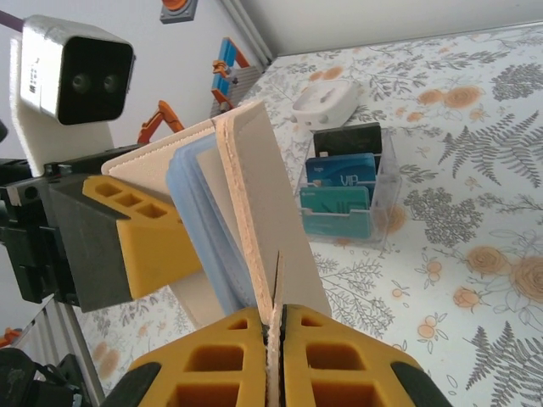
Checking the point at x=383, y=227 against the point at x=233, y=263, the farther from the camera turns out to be the point at x=383, y=227.
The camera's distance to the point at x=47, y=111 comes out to 0.16 metres.
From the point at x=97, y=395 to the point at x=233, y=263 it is 0.49 metres.
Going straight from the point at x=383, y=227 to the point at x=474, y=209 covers 0.09 metres.
